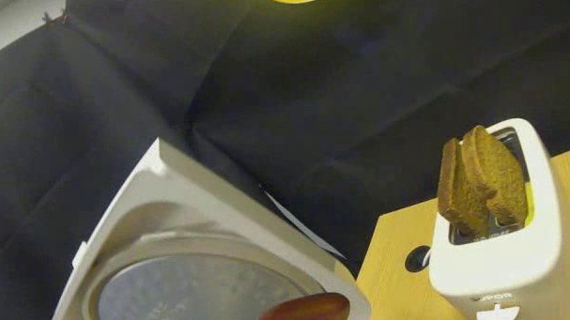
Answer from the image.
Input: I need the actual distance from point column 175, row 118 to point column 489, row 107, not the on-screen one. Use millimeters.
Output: 578
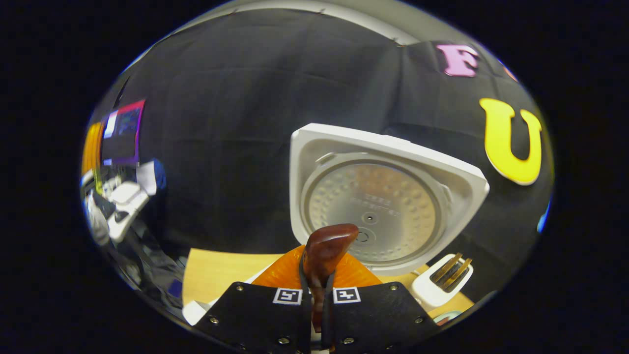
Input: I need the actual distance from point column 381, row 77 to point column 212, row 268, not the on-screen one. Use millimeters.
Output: 981
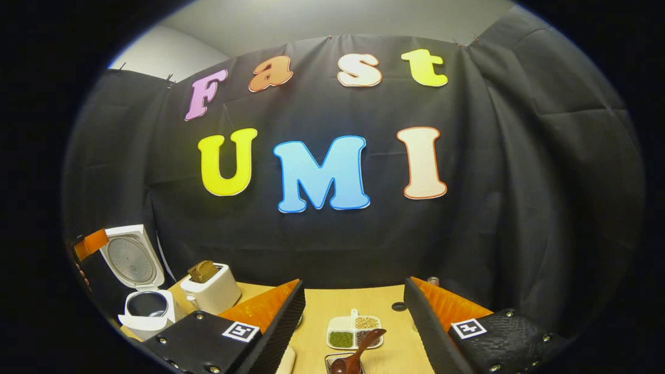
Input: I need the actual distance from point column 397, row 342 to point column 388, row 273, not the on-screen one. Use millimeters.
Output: 365
